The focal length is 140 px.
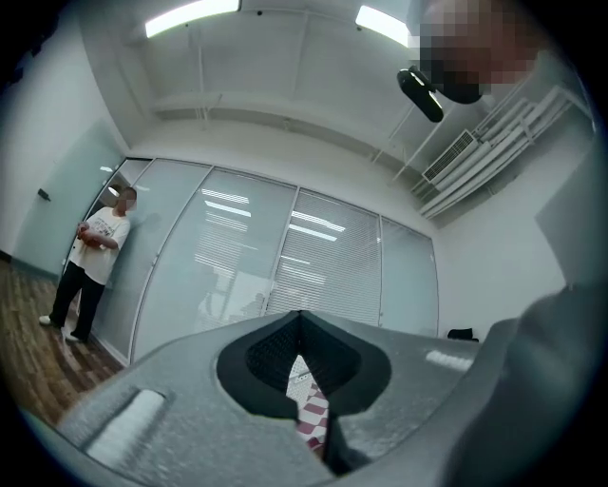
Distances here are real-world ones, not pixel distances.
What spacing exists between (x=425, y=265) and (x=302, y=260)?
1.745 meters

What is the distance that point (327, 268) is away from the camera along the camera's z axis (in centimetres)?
132.4

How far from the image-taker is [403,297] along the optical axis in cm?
138.4

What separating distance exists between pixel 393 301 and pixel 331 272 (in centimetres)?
80.1

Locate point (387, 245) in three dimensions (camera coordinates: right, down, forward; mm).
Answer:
(1012, 50, 1591)

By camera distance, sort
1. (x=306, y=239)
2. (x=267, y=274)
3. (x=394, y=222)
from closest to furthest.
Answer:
(x=267, y=274), (x=306, y=239), (x=394, y=222)

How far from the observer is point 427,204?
1.826m

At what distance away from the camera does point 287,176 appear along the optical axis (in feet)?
5.448

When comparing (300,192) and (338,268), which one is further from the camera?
(300,192)

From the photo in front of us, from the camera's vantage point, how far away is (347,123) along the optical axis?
5.372 feet

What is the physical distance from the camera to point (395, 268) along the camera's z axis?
149.9 cm

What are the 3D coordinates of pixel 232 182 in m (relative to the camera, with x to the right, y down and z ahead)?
(-0.810, -0.681, 1.472)

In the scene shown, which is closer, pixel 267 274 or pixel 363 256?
pixel 267 274

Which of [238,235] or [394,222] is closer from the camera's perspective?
[238,235]

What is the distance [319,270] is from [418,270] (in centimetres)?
139.8

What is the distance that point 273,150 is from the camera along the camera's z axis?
1.803 meters

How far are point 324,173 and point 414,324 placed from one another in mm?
2209

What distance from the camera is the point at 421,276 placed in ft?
5.099

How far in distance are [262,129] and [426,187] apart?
9.926 feet

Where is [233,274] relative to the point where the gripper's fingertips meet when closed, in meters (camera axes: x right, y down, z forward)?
(-0.598, 0.222, 1.013)

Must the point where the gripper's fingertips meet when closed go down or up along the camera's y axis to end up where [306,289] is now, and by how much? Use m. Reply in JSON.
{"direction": "down", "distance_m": 0.365}

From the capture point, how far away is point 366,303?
4.155 feet

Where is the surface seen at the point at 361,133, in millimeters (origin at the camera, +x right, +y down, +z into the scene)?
(837, -1559, 1697)

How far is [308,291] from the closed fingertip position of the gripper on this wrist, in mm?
1165

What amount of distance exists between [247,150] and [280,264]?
163.5 cm

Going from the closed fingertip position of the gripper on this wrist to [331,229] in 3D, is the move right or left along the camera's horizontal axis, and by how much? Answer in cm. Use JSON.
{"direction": "right", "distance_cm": 28.6}

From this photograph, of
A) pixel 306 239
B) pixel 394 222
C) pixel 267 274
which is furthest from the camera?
pixel 394 222
